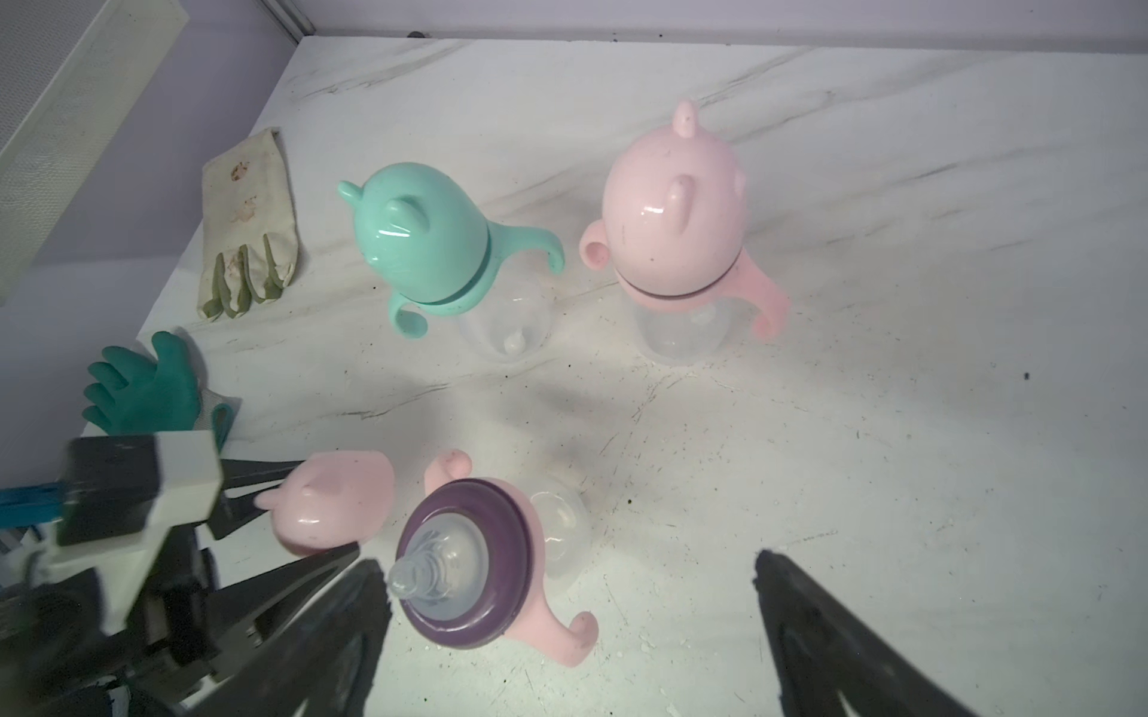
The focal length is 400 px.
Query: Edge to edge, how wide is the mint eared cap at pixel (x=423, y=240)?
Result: 0.066 m
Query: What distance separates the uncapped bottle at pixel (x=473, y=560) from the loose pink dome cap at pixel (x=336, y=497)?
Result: 0.133 m
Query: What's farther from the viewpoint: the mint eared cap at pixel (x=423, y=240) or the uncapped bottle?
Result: the mint eared cap
